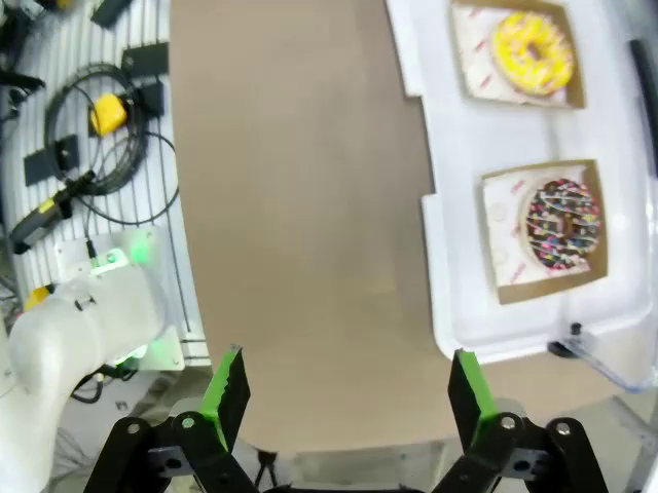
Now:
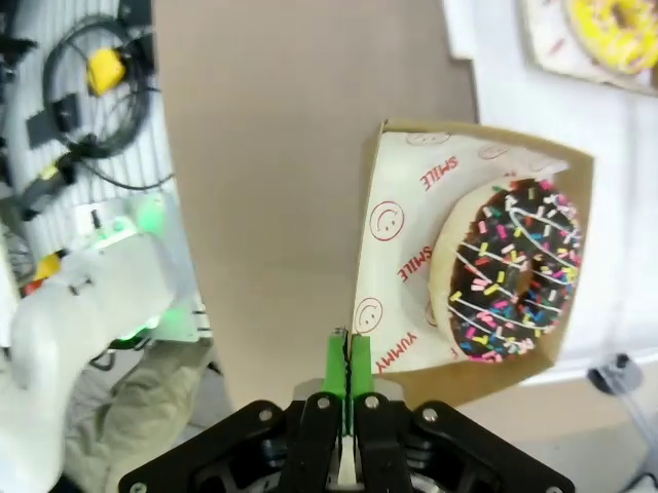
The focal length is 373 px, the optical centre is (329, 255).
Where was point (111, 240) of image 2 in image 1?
[107, 268]
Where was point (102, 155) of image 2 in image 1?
[98, 192]
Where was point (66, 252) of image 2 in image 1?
[55, 285]
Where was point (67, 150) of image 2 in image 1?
[64, 186]
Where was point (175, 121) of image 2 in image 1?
[183, 151]
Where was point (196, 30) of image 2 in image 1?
[204, 76]
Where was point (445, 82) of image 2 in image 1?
[401, 116]
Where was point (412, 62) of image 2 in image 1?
[375, 101]
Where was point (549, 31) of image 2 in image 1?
[479, 69]
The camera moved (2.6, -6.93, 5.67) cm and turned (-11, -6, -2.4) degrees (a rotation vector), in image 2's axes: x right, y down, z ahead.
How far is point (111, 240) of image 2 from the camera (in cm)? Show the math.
Match in image 1: (107, 268)
Lens distortion: too large to triangulate
Depth ≈ 46.1 cm
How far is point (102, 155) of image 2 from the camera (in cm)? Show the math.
Match in image 1: (98, 192)
Lens distortion: too large to triangulate
Depth ≈ 47.9 cm
